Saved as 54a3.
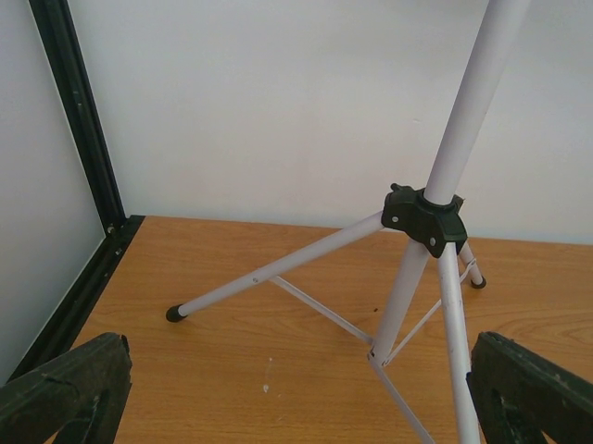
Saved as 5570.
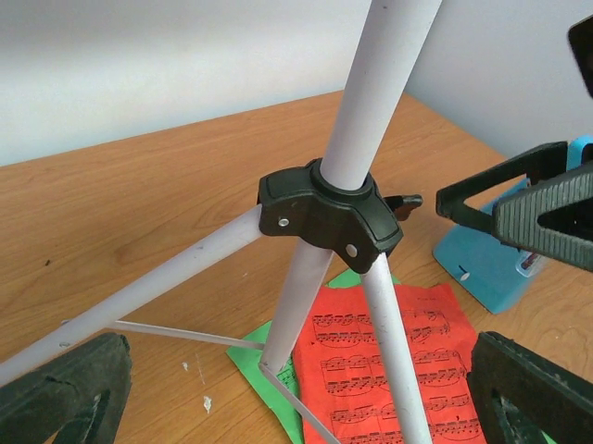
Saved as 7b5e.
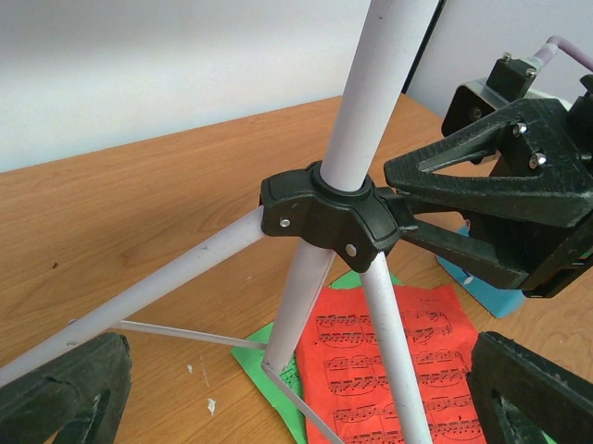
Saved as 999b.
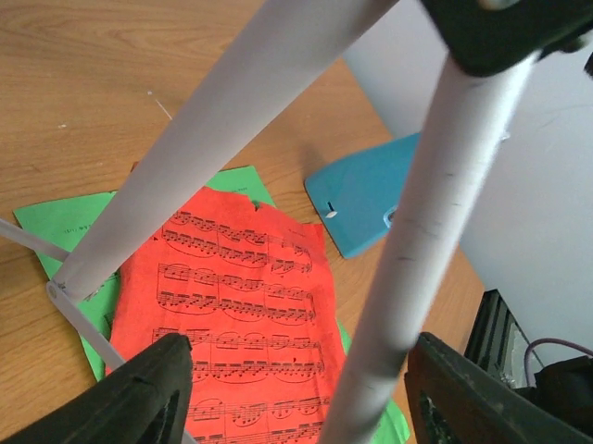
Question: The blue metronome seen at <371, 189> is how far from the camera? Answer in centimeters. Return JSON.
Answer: {"answer_cm": 38.5}

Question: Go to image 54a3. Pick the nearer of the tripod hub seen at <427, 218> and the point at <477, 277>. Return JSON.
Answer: {"answer": "tripod hub seen at <427, 218>"}

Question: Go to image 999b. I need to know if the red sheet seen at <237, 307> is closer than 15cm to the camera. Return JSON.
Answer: {"answer": false}

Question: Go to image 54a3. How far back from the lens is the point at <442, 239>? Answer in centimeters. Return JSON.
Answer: {"answer_cm": 23.6}

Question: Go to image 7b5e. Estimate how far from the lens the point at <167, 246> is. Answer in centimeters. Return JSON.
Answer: {"answer_cm": 41.1}

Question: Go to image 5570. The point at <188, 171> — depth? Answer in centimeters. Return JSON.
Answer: {"answer_cm": 49.3}

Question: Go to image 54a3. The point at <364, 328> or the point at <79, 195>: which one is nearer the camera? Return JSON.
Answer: {"answer": "point at <364, 328>"}

